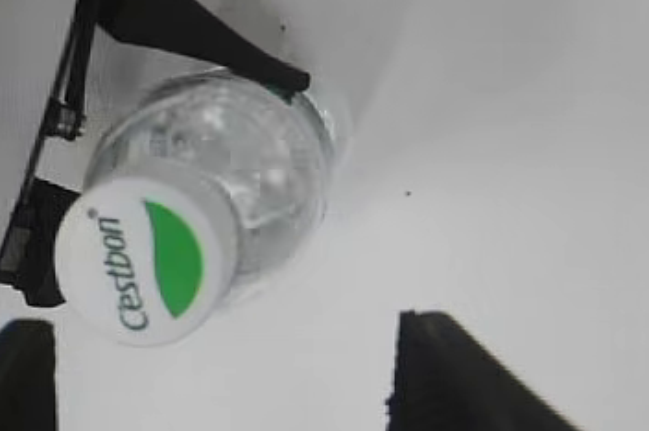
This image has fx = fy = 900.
[request] Is the cap at 146,260 leftwards compared to the claw? Write 1 for yes and 0 for no.
[reply] 1
[request] What is the forward (approach-axis) distance from the jaw tips to the cap at 146,260?
[reply] 3.8 cm.
